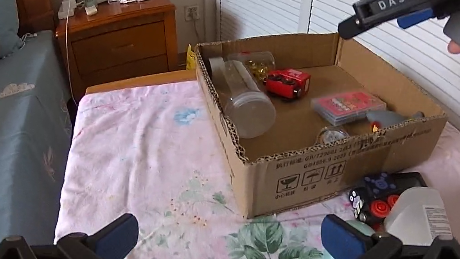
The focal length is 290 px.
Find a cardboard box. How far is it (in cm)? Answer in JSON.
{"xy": [342, 174], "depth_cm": 26.3}
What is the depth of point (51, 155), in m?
0.64
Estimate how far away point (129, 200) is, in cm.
28.4
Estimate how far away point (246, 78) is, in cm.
33.0
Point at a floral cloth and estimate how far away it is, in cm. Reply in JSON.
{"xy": [139, 159], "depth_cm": 32.7}
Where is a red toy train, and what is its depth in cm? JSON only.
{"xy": [287, 83], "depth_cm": 37.1}
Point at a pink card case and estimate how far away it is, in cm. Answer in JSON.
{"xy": [348, 105], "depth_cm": 34.9}
